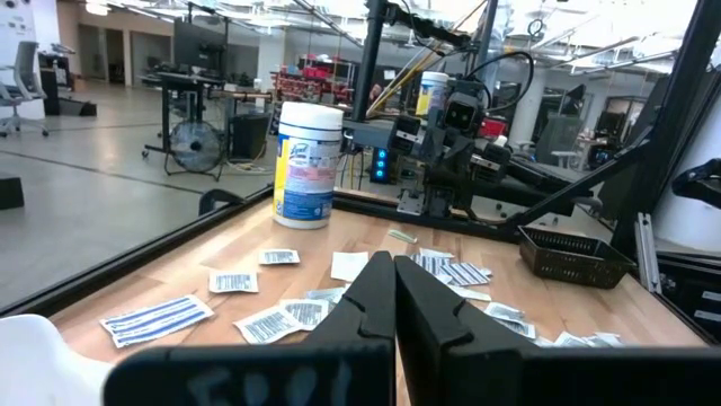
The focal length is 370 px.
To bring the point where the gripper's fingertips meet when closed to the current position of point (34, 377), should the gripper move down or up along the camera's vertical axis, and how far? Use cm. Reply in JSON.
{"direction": "down", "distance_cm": 8.9}

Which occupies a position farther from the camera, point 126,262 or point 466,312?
point 126,262

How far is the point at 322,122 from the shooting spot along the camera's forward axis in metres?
0.507

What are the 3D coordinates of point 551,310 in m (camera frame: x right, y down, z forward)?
(0.204, 0.113, 0.394)

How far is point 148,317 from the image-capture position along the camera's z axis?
0.303 meters

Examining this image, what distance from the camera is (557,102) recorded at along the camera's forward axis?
3.181 m

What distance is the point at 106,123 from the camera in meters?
3.626

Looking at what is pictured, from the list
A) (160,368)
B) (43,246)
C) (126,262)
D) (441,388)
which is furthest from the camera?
(43,246)

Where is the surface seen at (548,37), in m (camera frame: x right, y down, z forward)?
(1.674, -1.529, 3.283)

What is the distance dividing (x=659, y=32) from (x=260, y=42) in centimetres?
361.6

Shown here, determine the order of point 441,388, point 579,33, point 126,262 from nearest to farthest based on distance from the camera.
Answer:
point 441,388 → point 126,262 → point 579,33

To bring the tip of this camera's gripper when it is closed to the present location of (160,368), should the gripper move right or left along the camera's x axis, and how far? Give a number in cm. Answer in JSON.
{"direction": "left", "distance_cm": 3.0}

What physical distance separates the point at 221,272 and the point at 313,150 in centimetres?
21.3

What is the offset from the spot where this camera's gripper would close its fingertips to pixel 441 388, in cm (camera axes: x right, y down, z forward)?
(0.3, 1.2, -4.8)

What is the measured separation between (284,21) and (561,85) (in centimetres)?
273.9

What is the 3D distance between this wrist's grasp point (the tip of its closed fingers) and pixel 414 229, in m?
0.431

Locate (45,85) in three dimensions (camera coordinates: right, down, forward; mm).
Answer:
(-3238, -1234, 3677)

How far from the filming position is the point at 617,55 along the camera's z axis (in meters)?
3.205

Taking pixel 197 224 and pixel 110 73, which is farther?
pixel 110 73

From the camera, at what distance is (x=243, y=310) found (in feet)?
1.071

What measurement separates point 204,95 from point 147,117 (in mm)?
1063

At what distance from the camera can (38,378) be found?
23.0cm

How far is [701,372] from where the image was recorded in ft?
0.117

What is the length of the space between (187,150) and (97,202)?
1099 mm

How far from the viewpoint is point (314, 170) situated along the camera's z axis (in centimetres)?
51.2

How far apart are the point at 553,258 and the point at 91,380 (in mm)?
480

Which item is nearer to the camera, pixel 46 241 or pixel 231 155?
pixel 46 241
